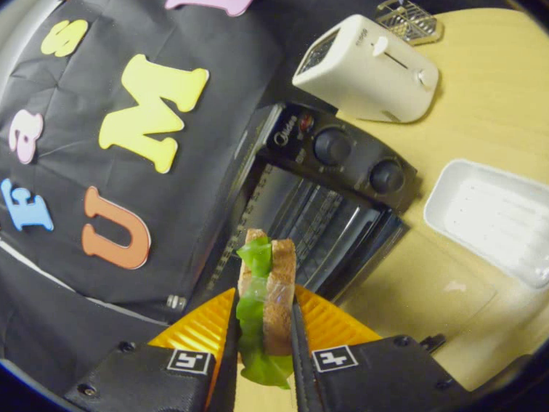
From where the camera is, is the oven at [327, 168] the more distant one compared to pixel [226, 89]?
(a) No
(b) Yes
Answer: a
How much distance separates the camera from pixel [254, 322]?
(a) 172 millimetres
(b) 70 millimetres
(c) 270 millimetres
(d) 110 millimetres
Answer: d
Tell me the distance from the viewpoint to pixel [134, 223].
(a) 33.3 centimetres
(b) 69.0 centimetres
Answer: b
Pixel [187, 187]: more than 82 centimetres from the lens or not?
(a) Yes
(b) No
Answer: b
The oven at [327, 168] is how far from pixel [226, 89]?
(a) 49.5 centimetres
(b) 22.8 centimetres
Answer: a
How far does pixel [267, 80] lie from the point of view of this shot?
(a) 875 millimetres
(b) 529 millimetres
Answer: b
